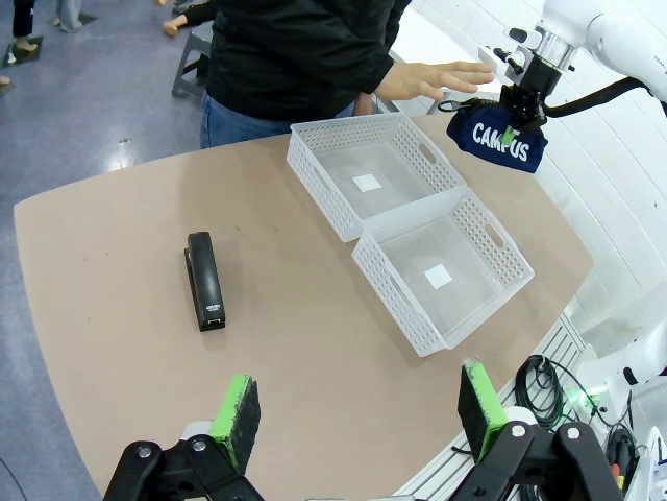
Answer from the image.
If the small black stapler at x=200, y=260 and the navy pouch at x=477, y=125 swapped places, on which side of the small black stapler at x=200, y=260 would the navy pouch at x=477, y=125 then be in the image, right or left?
left
With x increasing to the right across the image, is the x-coordinate of the small black stapler at x=200, y=260 greater than that of the navy pouch at x=477, y=125?
no
Suppose the image is mirrored top-to-bottom; is the navy pouch at x=477, y=125 then positioned lower in it than the small black stapler at x=200, y=260?
yes
